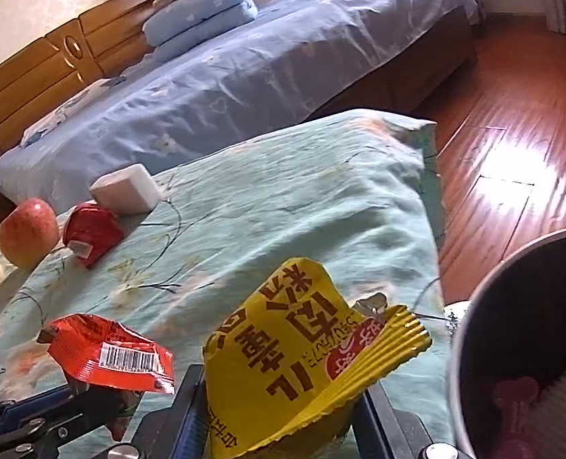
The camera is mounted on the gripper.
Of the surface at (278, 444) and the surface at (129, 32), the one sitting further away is the surface at (129, 32).
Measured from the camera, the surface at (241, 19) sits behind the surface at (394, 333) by 172.2 centimetres.
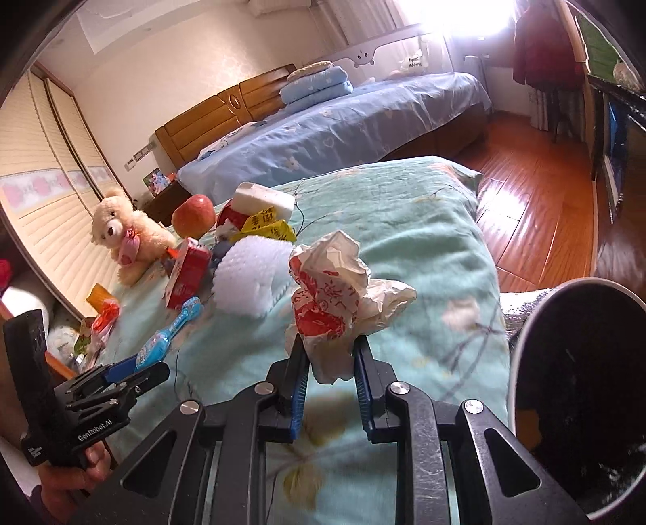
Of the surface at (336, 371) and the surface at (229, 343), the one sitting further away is the surface at (229, 343).
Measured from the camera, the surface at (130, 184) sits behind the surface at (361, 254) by 156.9 centimetres.
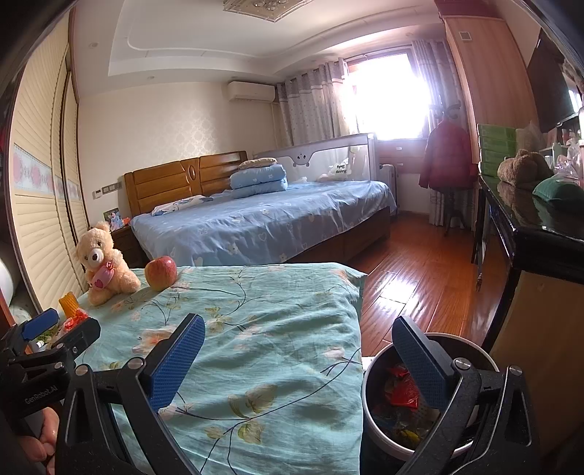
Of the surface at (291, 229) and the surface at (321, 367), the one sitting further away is the surface at (291, 229).
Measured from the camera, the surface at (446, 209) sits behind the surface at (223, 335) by 167.8 centimetres.
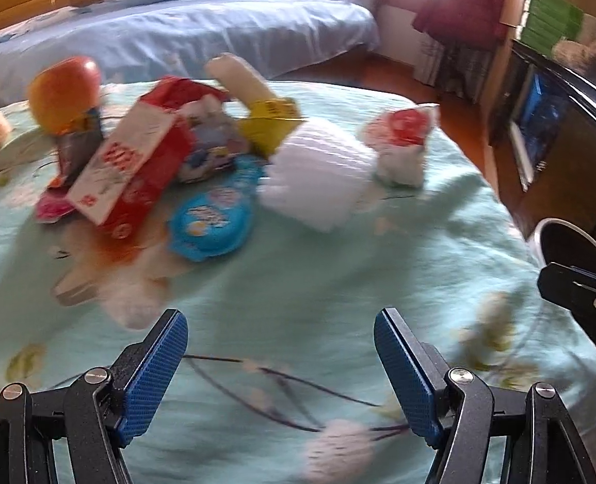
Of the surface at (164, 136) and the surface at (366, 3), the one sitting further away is the surface at (366, 3).
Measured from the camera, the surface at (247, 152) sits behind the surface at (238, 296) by 7.3 centimetres.
